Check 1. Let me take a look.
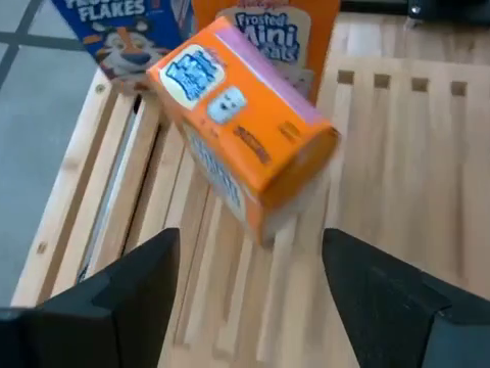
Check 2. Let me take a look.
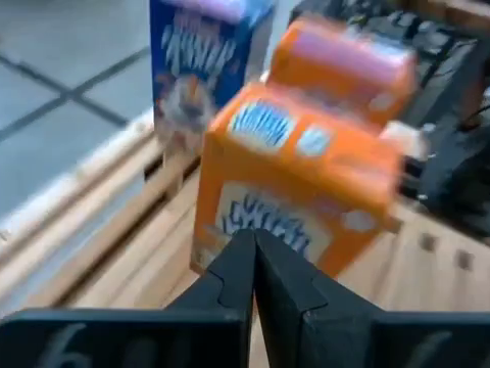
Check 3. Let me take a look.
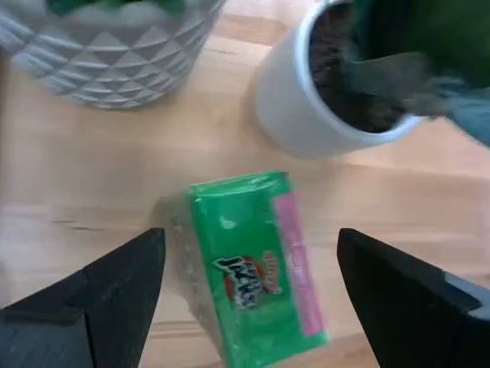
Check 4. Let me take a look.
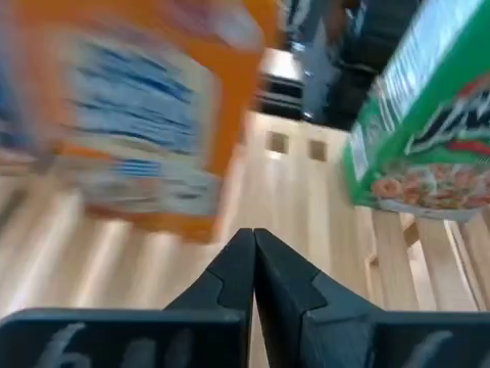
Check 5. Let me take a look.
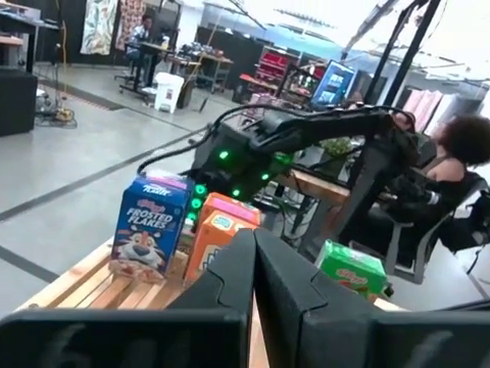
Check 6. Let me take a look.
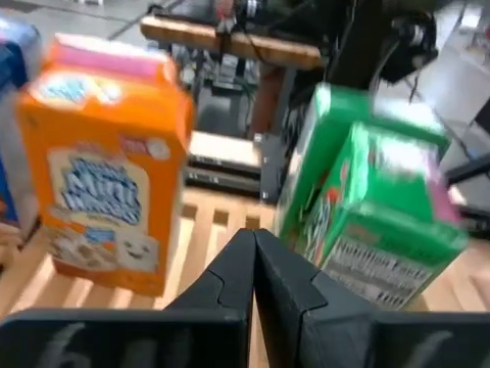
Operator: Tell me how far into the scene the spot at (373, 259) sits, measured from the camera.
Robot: 133 millimetres
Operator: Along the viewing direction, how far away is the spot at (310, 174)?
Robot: 196 millimetres
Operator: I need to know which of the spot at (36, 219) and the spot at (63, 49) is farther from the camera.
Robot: the spot at (36, 219)
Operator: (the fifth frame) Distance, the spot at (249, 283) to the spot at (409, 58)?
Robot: 1757 millimetres
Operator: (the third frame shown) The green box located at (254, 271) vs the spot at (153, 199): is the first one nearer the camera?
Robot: yep
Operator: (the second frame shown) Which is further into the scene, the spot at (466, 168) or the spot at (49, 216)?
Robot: the spot at (466, 168)
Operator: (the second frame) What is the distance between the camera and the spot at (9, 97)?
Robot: 1762 millimetres
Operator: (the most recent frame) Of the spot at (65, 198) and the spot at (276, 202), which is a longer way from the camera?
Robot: the spot at (276, 202)
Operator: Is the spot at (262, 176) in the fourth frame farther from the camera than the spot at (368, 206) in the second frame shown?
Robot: yep
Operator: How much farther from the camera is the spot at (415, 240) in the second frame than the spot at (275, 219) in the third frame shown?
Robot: 135 millimetres
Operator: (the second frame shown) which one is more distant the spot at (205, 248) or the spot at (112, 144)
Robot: the spot at (112, 144)
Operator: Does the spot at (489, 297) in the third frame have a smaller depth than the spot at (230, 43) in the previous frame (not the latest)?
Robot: yep
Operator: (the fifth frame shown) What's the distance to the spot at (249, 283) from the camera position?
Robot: 68 millimetres
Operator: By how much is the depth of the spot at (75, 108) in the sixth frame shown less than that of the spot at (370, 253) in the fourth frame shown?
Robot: 42 millimetres
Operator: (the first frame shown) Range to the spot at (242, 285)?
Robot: 221 millimetres
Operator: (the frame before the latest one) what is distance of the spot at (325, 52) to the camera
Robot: 5144 millimetres
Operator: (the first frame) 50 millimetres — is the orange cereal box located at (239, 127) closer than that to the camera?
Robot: nope
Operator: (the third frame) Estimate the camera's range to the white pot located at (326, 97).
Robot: 203 millimetres
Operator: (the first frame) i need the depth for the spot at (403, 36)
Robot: 323 millimetres
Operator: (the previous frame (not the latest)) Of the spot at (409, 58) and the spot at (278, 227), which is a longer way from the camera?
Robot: the spot at (278, 227)
